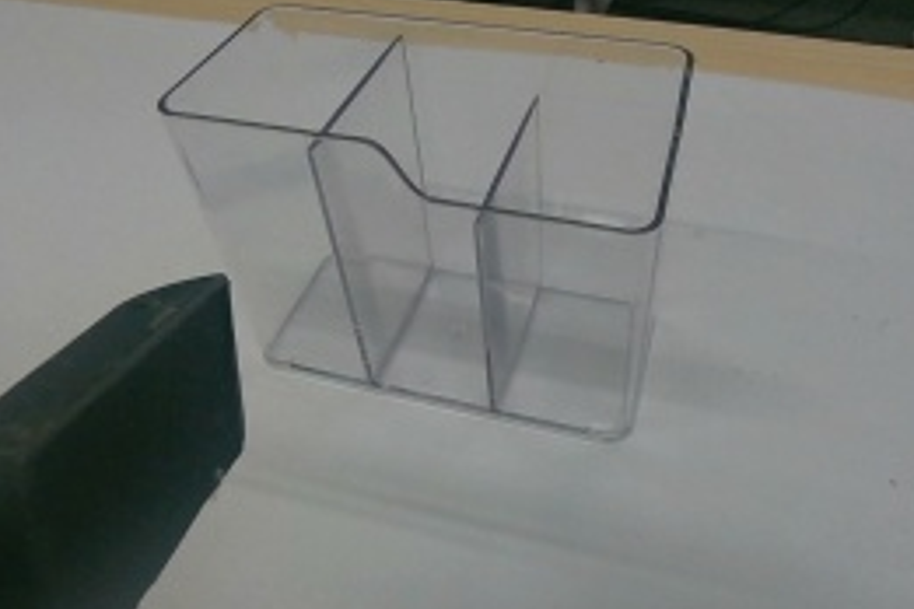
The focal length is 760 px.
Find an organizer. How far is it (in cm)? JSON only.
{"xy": [432, 159], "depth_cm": 25.2}
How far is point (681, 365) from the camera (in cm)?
25.5
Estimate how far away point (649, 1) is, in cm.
180.7
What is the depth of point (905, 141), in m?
0.340
